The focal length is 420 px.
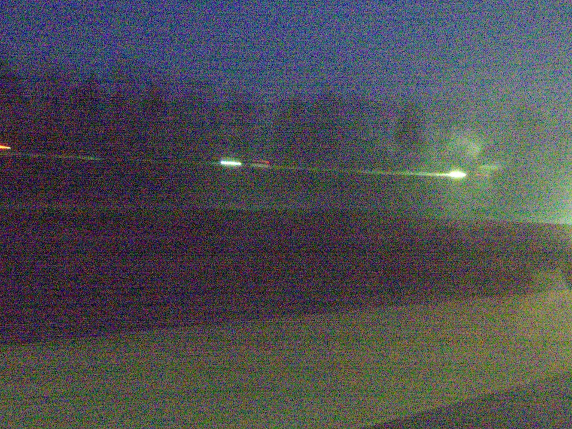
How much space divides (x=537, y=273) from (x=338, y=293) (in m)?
3.23

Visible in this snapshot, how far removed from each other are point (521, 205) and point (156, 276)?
55307 millimetres

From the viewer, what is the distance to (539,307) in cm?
462

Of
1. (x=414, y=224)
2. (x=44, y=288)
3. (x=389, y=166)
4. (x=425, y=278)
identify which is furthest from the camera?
(x=389, y=166)

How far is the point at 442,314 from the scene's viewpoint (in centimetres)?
386

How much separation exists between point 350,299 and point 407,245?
174 cm

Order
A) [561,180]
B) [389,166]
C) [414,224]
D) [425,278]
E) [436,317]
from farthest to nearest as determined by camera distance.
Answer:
[561,180]
[389,166]
[414,224]
[425,278]
[436,317]

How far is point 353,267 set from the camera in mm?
4236

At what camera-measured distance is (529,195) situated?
53055mm

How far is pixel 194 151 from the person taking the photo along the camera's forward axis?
3878 cm

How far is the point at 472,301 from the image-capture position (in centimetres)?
406

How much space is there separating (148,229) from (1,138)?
1505 inches

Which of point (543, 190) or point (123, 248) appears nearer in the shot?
point (123, 248)

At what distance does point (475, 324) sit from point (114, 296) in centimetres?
324

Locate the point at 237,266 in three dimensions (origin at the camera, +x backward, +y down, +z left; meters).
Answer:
(-3.62, 0.43, 0.41)

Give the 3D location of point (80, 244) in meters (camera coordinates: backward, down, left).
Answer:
(-3.50, 0.24, 1.66)

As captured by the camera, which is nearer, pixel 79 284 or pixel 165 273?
pixel 79 284

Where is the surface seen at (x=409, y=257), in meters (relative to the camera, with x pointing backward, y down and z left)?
(-4.73, 0.47, -1.41)

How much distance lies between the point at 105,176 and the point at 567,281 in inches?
1472

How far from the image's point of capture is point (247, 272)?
360 centimetres

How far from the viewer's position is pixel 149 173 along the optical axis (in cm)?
3757

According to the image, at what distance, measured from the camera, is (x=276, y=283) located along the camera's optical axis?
358cm

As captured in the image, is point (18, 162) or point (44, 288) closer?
point (44, 288)
